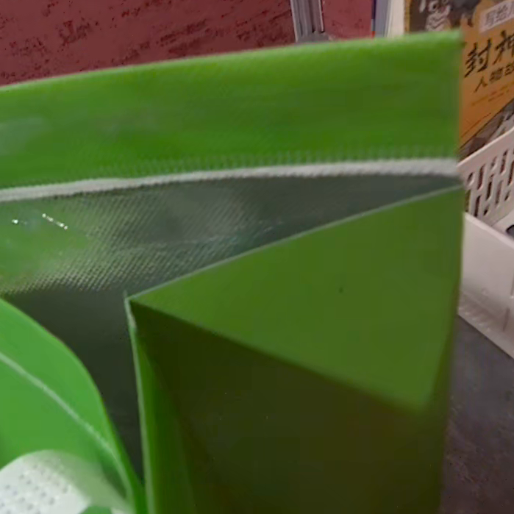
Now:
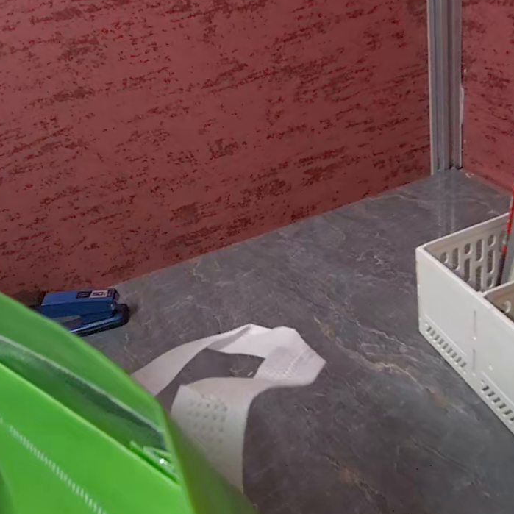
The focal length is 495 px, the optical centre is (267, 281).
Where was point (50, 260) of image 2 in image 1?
out of view
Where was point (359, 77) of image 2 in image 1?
out of view
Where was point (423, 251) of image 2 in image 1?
hidden
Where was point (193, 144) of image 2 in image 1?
[39, 29]
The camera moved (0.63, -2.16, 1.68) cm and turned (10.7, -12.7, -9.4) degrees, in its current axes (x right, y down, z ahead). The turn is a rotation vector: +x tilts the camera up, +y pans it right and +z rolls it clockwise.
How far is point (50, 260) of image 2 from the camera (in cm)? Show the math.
In image 1: out of view, so can't triangulate
Estimated depth ≈ 69.6 cm
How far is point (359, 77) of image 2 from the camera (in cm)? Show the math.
In image 1: out of view, so can't triangulate
Estimated depth ≈ 70.6 cm
